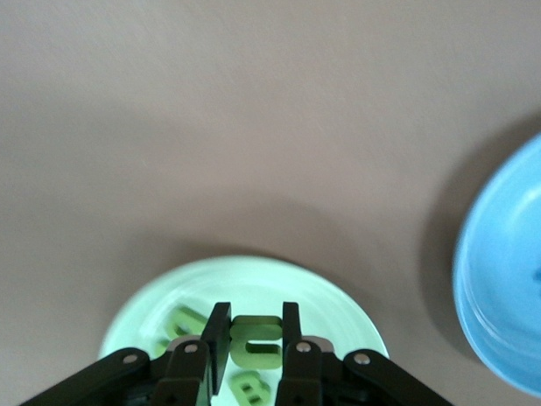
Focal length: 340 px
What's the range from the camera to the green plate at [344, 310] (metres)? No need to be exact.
0.22 m
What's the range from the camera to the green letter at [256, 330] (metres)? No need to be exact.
0.15 m
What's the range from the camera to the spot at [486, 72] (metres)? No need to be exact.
0.21 m
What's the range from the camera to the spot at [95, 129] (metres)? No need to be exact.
0.22 m
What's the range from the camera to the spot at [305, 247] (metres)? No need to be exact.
0.23 m
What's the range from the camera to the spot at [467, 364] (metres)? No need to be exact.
0.25 m
